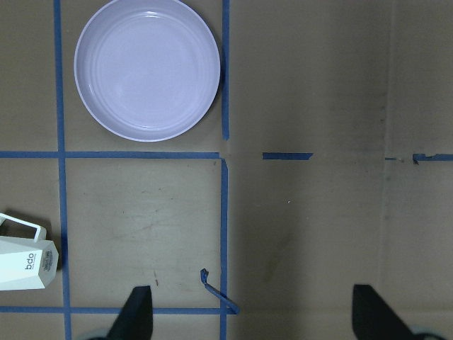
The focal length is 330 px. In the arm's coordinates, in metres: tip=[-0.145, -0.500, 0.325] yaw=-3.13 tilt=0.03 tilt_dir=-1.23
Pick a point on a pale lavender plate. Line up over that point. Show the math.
Pale lavender plate: at (146, 69)
Spot straight below the gripper: (238, 191)
Gap right in the picture ≈ -0.129 m
Gap up in the picture ≈ 0.180 m
Picture right, in the arm's axes = (cos(yaw), sin(yaw)) = (cos(-3.13), sin(-3.13)) = (-1.000, -0.012)
Picture up, in the arm's axes = (-sin(yaw), cos(yaw)) = (0.012, -1.000)
Move = gap right × picture right + gap up × picture up = -0.129 × (-1.000, -0.012) + 0.180 × (0.012, -1.000) = (0.131, -0.178) m
Goal = tip + move = (-0.145, -0.500) + (0.131, -0.178) = (-0.014, -0.678) m
Distance to move = √(0.131² + (-0.178)²) = 0.221 m
Lined up already (within 0.02 m)? 0.221 ≥ 0.02, so no
